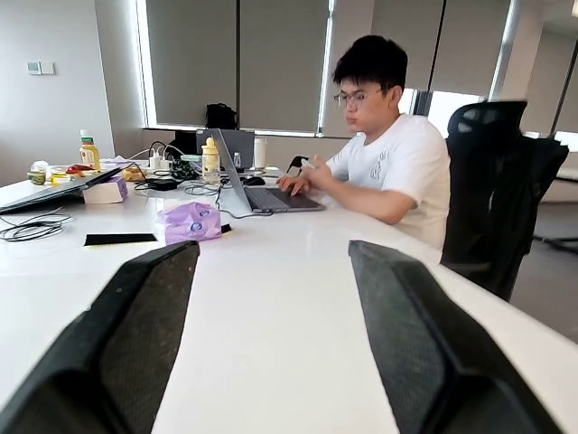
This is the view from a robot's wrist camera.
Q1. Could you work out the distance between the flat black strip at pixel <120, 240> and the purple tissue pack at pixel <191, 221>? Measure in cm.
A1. 14.6 centimetres.

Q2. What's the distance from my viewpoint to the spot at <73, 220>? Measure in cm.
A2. 64.5 centimetres.

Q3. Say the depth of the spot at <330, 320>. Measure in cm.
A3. 33.2 centimetres.

